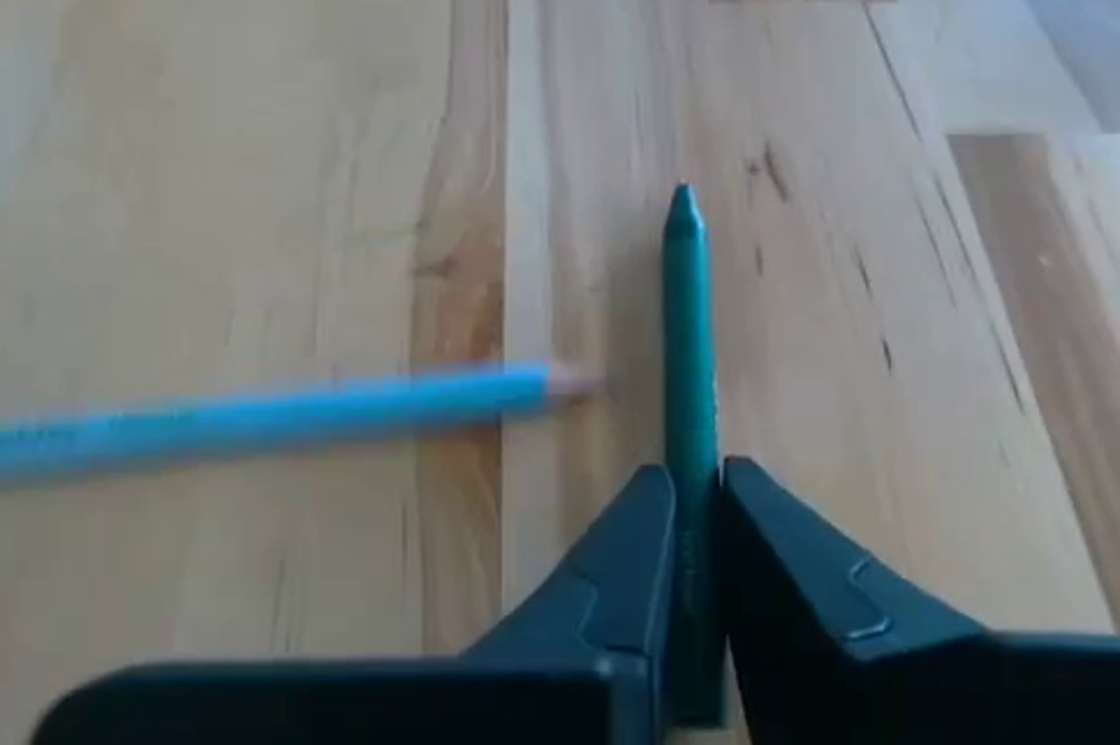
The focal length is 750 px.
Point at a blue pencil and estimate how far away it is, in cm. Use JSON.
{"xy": [362, 408], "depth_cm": 9.2}
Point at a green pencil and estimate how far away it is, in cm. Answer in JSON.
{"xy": [695, 424], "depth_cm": 9.3}
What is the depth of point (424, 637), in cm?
8.4
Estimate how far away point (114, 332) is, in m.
0.094
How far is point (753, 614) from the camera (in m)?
0.078
